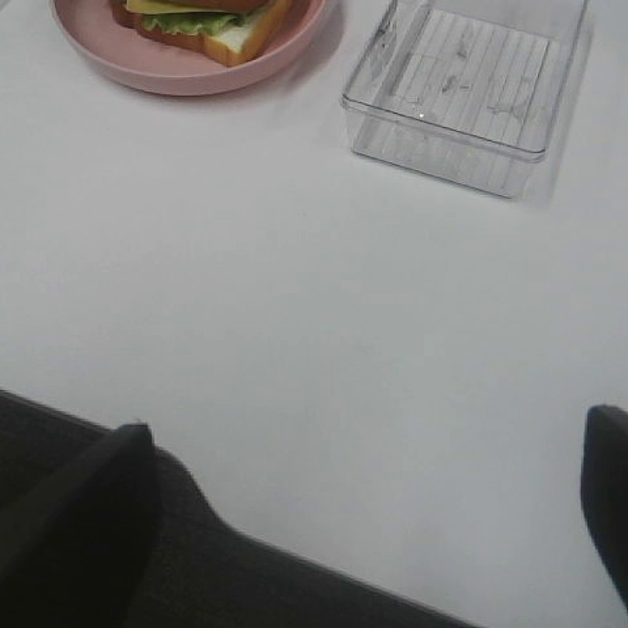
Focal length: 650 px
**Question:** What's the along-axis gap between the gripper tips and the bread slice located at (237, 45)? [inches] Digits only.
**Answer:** 15.3

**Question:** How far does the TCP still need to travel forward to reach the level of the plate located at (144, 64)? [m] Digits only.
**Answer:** 0.389

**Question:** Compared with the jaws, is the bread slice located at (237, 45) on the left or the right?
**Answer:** left

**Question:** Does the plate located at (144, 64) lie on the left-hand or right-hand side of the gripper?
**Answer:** left

